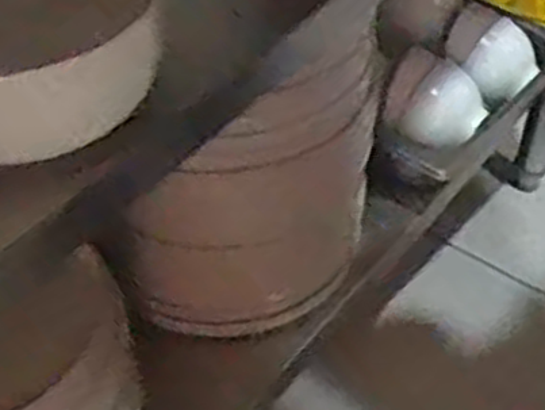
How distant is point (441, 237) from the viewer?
1078 millimetres

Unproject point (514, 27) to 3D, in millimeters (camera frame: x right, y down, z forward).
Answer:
(241, -176, 951)

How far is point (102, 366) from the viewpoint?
1.917ft

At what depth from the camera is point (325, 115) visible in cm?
66.7

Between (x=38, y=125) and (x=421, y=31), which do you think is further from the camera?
(x=421, y=31)

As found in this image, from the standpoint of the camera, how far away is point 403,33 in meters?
0.93

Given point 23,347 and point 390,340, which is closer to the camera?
point 23,347

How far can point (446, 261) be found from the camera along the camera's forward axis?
105.5 centimetres

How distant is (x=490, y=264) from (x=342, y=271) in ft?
1.01

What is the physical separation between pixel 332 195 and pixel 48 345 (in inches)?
10.42

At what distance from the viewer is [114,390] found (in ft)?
1.99

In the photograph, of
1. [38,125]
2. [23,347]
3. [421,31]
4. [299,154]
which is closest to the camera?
[38,125]

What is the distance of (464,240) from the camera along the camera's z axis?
3.572 feet

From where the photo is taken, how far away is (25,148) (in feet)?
1.41

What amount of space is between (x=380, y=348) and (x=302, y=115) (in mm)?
391

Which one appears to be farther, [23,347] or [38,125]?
[23,347]

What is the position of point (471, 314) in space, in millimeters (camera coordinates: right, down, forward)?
(207, 114, 1005)

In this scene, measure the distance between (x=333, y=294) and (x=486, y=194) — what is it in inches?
16.11

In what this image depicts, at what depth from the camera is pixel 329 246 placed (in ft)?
2.54

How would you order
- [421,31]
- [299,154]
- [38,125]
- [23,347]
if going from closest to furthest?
1. [38,125]
2. [23,347]
3. [299,154]
4. [421,31]

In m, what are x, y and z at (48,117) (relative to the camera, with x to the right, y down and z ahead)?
(-0.098, -0.039, 0.419)

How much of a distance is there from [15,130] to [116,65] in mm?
53

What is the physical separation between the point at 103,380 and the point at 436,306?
0.51 meters
